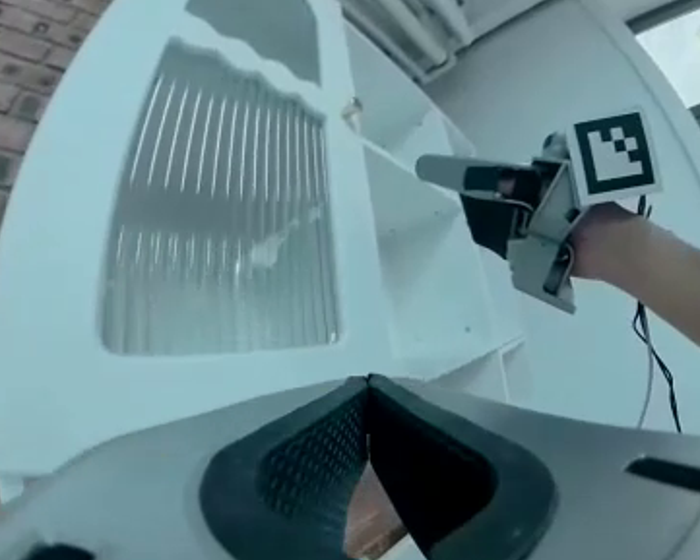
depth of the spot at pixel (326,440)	8 centimetres
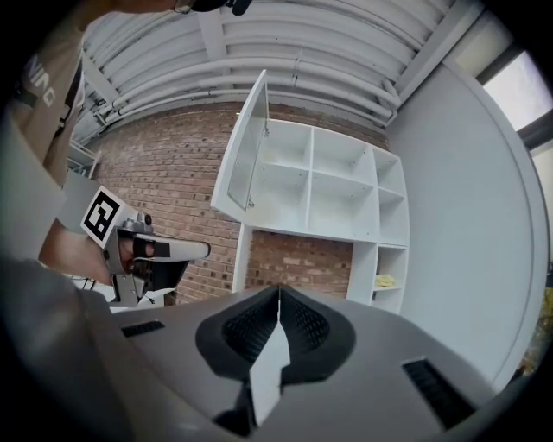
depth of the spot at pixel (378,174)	93 centimetres
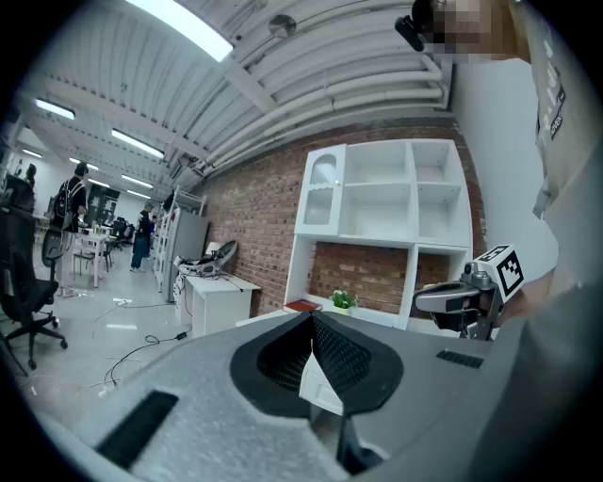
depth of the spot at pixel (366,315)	82 centimetres
